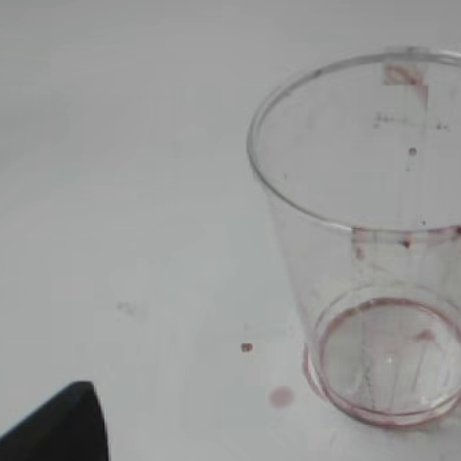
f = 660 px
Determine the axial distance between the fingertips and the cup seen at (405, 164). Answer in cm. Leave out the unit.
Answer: 10.0
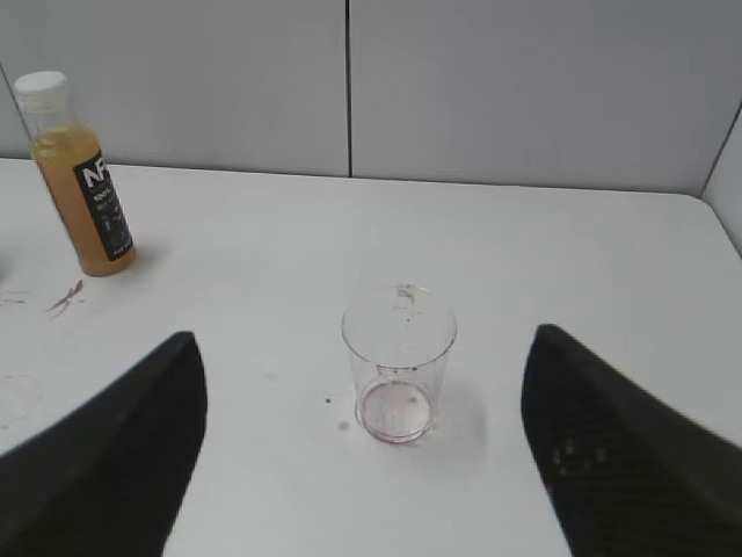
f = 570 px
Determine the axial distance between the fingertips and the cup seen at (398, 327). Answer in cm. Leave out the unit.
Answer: 24.6
